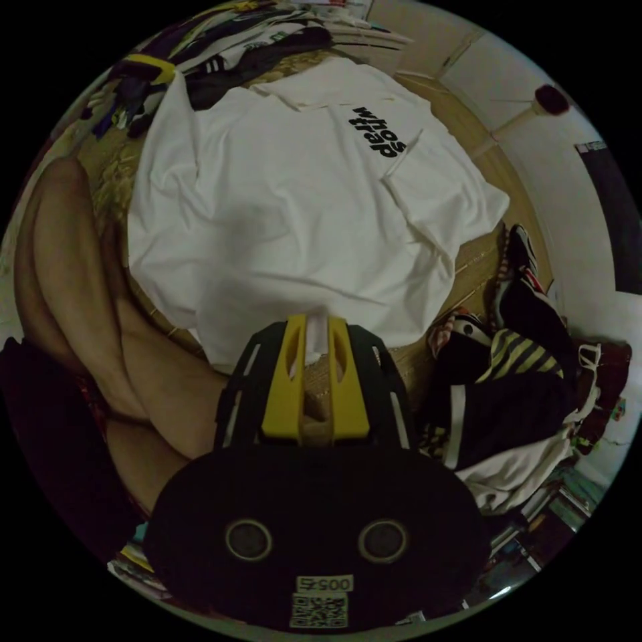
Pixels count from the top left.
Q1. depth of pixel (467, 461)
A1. Around 22.8 cm.

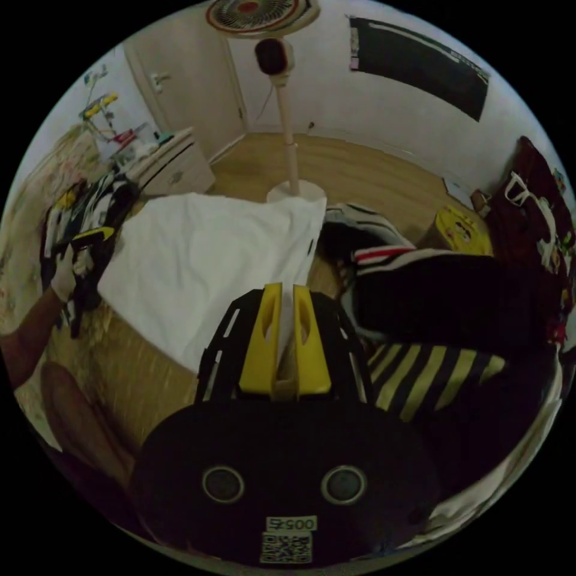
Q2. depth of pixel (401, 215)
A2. Around 114.7 cm.

